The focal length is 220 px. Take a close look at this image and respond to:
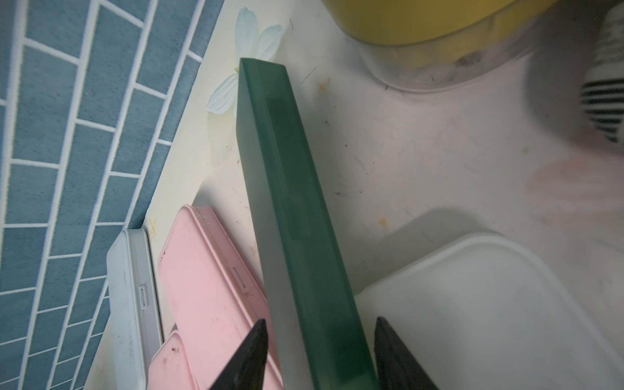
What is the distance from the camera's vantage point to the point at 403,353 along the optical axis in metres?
0.07

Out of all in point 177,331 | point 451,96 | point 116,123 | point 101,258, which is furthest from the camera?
point 101,258

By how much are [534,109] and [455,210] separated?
52mm

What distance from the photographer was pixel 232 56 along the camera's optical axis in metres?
0.24

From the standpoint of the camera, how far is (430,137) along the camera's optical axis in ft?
0.40

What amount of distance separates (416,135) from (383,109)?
2.6cm

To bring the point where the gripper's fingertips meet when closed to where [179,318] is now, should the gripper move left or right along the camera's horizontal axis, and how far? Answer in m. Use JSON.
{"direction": "left", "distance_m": 0.126}

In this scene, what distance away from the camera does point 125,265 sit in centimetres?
30.1

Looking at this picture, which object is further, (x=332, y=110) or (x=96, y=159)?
(x=96, y=159)

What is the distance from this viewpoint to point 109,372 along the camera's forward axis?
1.344 ft

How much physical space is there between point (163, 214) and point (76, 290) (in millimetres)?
266

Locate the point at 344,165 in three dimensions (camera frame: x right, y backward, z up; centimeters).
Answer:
(2.1, -14.9, 2.3)

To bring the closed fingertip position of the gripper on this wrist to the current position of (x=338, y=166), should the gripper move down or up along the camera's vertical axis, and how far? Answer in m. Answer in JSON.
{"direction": "up", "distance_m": 0.073}

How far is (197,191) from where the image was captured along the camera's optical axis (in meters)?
0.26

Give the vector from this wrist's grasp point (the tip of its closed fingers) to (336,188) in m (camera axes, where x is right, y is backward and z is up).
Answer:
(0.015, -0.056, 0.059)

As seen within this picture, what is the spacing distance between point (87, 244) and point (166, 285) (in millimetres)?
261

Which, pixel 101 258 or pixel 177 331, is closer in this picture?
pixel 177 331

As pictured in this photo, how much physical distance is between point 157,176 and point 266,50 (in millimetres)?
279

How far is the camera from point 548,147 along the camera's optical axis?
0.308 ft

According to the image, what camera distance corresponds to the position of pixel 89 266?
1.261 ft

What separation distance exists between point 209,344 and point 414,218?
0.583 feet

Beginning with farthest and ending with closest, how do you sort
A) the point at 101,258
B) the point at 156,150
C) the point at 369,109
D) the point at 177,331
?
the point at 101,258 > the point at 156,150 > the point at 177,331 > the point at 369,109

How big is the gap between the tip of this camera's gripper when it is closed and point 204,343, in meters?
0.14

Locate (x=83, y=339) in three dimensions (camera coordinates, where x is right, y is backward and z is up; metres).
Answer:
(-0.498, -0.470, -0.276)

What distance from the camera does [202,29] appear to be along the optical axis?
268 millimetres

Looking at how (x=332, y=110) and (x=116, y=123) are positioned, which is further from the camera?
(x=116, y=123)

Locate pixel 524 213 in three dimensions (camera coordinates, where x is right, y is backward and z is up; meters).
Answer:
(0.093, -0.097, -0.005)
